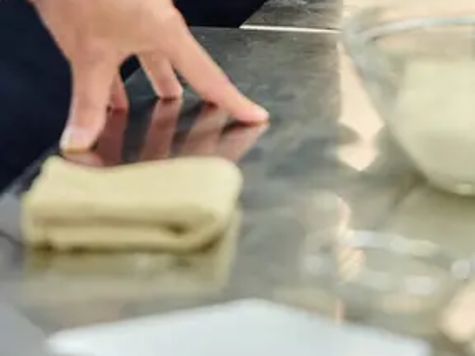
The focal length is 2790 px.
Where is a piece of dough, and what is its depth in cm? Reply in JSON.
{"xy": [131, 205], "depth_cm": 171.4}
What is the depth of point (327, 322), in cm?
162.5
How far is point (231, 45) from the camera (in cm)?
207.4
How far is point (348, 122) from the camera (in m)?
1.91
